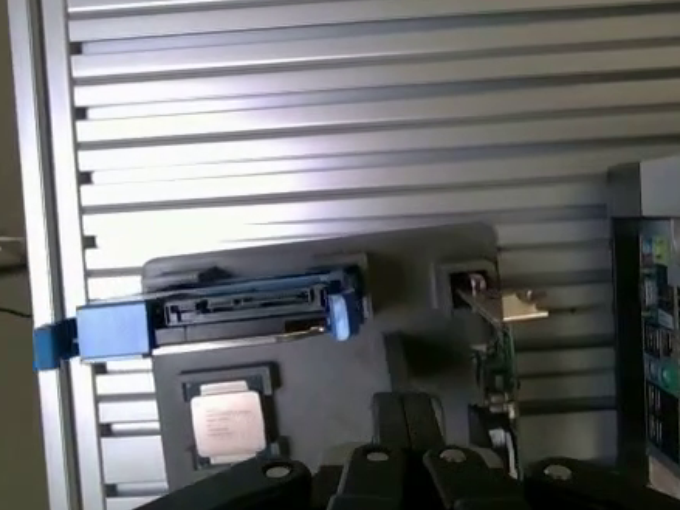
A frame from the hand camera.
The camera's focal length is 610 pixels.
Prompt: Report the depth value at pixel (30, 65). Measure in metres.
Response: I'd say 0.380 m.

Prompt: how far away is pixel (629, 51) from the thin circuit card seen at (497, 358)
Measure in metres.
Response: Close to 0.207 m.

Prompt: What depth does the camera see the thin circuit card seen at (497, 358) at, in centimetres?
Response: It's roughly 31.4 cm from the lens.

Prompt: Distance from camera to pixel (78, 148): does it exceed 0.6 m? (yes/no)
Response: no

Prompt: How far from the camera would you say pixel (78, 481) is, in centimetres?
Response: About 40.1 cm from the camera.

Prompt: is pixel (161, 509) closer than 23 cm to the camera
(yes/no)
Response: yes

